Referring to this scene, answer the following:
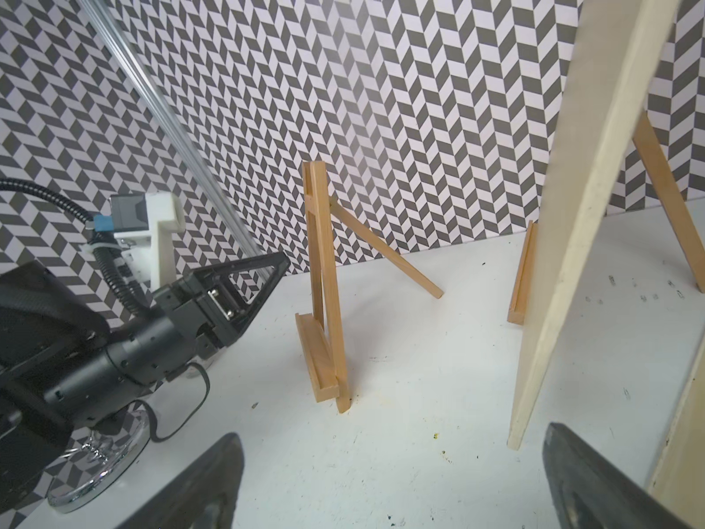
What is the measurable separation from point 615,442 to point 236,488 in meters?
0.286

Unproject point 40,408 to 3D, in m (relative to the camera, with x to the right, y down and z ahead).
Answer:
(-0.240, 0.103, 0.239)

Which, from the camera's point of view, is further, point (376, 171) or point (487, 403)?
point (376, 171)

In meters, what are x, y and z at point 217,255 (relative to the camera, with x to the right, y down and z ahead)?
(-0.368, -0.021, 0.834)

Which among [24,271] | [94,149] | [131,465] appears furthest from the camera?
[94,149]

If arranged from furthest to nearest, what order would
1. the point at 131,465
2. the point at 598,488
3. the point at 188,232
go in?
the point at 188,232
the point at 131,465
the point at 598,488

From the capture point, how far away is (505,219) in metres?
0.532

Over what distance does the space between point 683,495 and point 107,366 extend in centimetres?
43.6

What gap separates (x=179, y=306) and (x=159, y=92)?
0.666 metres

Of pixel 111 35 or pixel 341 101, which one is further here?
pixel 111 35

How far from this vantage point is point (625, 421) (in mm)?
229

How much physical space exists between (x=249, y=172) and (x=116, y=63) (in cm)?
32.9

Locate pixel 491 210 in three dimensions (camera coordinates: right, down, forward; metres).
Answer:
(0.258, -0.093, 0.534)

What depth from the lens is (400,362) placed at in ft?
1.260

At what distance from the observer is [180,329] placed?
0.849 ft

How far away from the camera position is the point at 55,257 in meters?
0.574

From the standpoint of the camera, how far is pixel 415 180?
22.44 inches

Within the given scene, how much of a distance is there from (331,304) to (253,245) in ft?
1.953

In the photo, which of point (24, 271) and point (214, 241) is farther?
point (214, 241)

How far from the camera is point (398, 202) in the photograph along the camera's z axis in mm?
607

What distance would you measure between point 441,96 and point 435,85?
1.9 centimetres

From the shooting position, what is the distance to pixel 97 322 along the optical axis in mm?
261

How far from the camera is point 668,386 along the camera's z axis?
0.236 m
